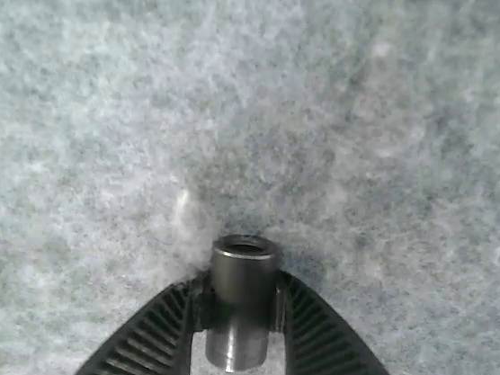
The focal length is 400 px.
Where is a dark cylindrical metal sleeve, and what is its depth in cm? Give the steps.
Location: (245, 260)
Opposite edges: (237, 370), (246, 236)
Size in the image = √((246 − 237)² + (370 − 236)²) = 134 px
Actual size ≈ 3.7 cm
Distance = focal length × actual size / size in the image = 400 × 3.7 / 134 = 11.0 cm
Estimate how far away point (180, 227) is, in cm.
11.6
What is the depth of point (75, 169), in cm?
11.2
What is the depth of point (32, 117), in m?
0.108
